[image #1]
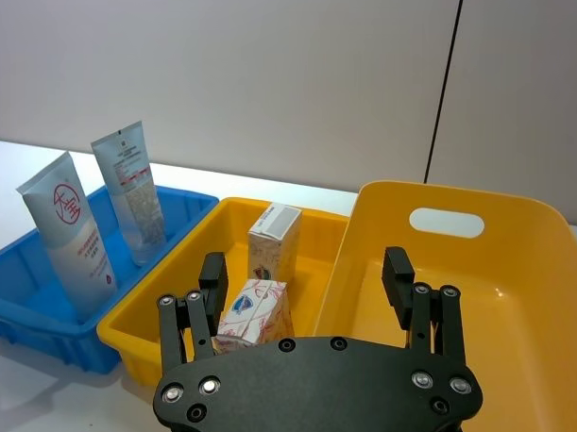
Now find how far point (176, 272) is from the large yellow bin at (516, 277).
37.5 centimetres.
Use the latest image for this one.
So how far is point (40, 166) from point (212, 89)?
38.6 centimetres.
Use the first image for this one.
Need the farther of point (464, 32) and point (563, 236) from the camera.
Point (464, 32).
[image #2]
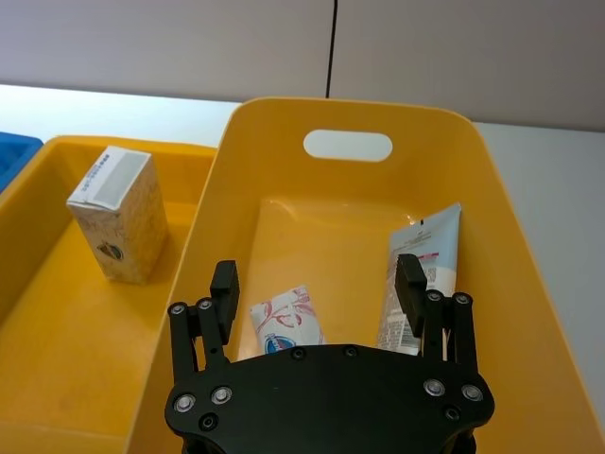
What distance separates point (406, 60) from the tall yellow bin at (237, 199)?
27.9 centimetres.
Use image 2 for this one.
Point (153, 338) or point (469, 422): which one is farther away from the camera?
Point (153, 338).
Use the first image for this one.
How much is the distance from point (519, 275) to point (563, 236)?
7.8 centimetres.
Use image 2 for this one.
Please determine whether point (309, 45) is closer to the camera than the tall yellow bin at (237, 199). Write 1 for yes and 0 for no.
0
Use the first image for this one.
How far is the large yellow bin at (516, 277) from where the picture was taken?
41.0 centimetres.
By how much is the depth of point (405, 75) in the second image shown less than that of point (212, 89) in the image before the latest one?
12.6 centimetres.
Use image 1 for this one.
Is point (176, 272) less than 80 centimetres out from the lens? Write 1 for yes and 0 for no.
1
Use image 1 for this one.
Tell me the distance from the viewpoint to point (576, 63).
43.4 centimetres.
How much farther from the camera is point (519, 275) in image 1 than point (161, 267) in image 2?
7.2 centimetres.
